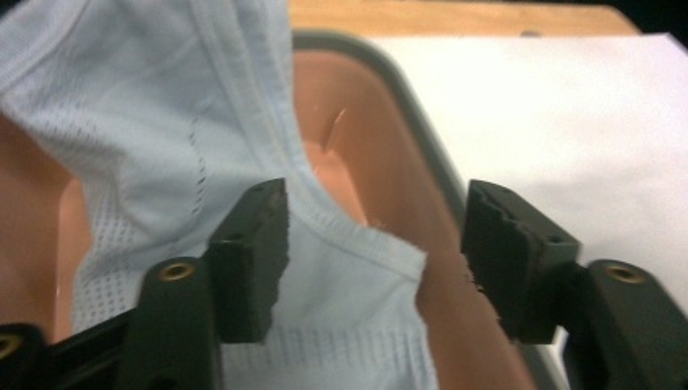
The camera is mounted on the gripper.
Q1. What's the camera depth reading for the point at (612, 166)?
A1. About 341 mm

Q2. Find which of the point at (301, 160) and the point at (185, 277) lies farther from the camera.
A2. The point at (301, 160)

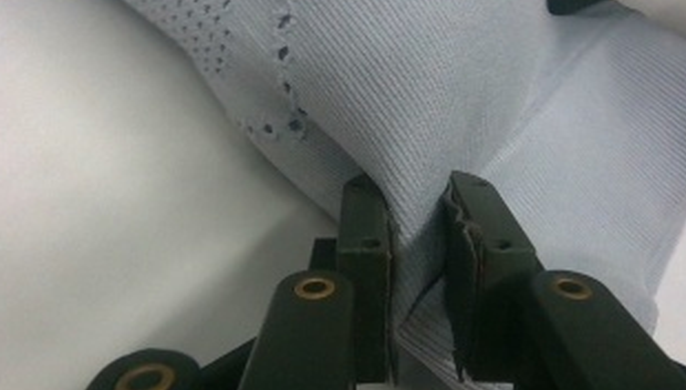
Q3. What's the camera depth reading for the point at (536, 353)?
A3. About 69 mm

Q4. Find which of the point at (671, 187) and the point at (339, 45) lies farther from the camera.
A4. The point at (671, 187)

